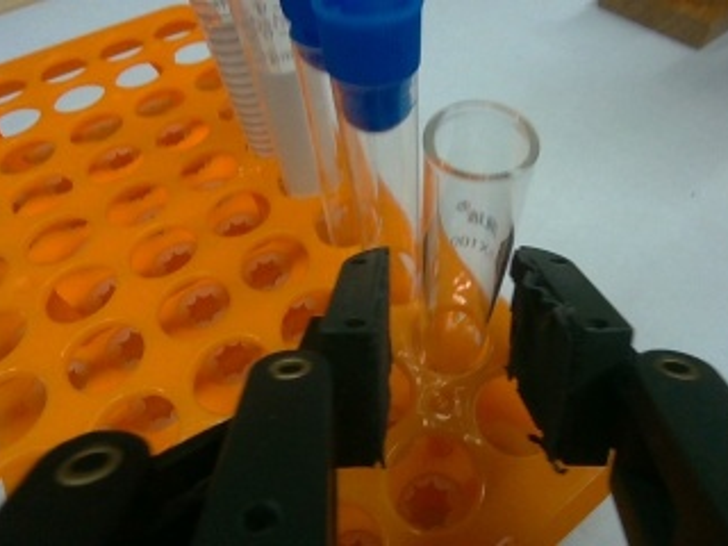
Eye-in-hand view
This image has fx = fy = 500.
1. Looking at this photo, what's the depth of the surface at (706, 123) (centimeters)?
21.5 centimeters
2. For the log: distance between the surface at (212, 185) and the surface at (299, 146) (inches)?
1.5 inches
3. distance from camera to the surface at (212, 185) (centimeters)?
15.5 centimeters
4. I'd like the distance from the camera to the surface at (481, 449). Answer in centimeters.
10.1 centimeters
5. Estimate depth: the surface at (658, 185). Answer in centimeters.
19.7 centimeters
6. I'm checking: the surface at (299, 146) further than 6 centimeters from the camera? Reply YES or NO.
YES
